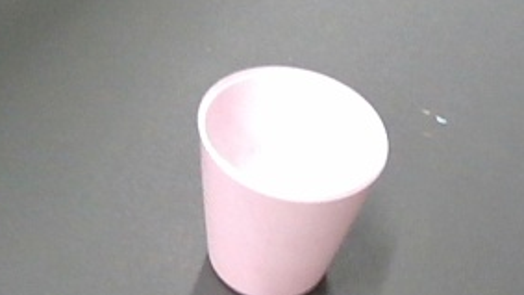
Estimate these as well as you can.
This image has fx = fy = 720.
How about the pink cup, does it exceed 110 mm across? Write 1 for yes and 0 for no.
0
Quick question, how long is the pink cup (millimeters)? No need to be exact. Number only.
99
